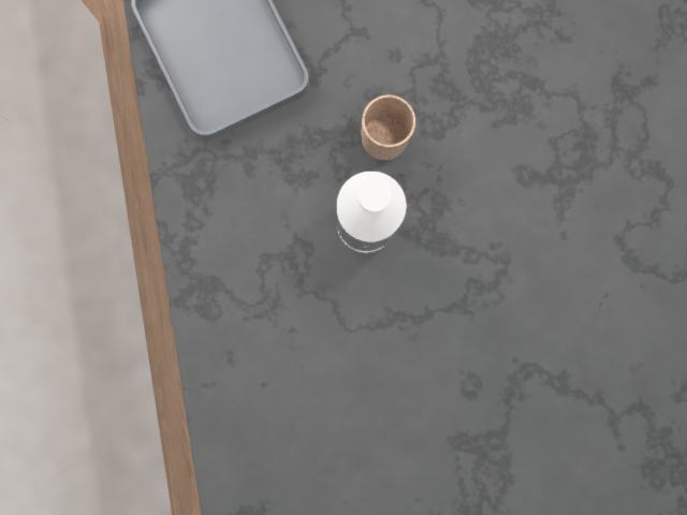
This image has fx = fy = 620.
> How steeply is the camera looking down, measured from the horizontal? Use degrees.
84
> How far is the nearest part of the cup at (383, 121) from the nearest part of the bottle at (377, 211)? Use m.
0.04
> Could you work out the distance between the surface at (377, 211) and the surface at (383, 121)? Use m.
0.22
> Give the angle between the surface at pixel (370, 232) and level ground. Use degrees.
58
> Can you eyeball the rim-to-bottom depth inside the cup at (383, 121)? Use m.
0.06
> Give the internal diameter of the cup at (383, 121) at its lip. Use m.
0.05
